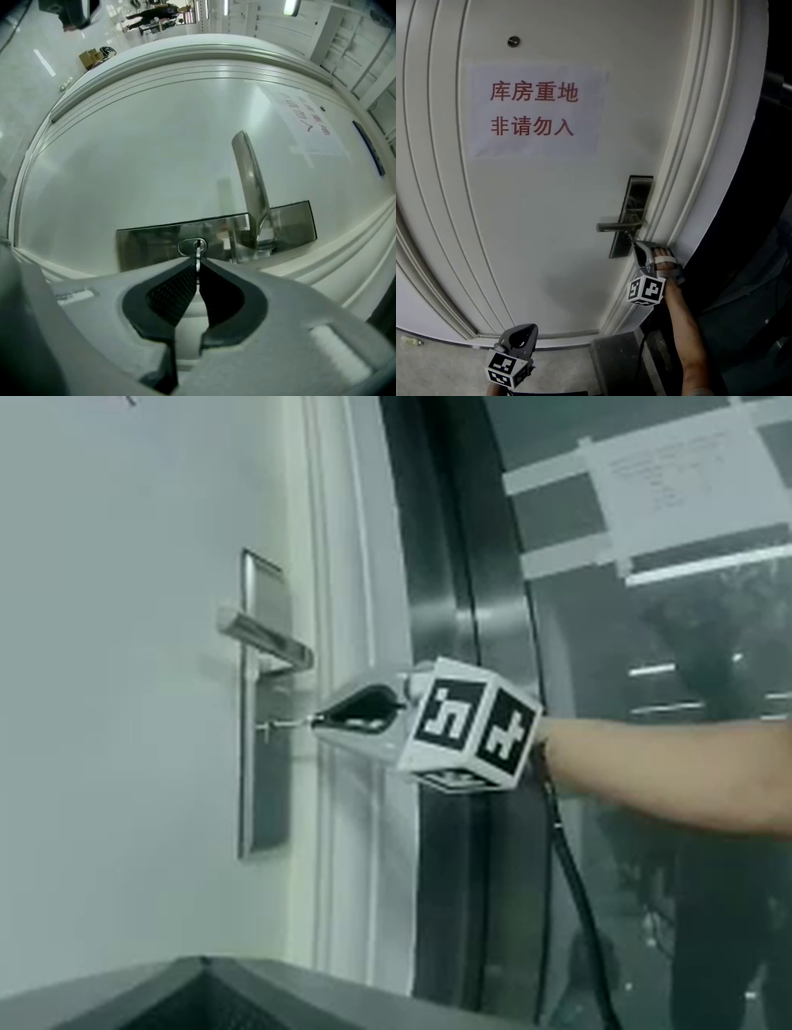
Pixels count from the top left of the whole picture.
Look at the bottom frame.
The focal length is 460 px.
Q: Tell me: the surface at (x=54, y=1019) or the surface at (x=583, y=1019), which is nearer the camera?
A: The surface at (x=54, y=1019)
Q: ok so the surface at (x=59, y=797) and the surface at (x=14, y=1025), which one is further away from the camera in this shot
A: The surface at (x=59, y=797)
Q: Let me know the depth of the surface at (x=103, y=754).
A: Approximately 29.1cm
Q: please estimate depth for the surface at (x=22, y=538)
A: Approximately 24.3cm
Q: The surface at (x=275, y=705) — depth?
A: Approximately 47.7cm
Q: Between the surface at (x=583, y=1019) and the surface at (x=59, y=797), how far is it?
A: Approximately 83.7cm
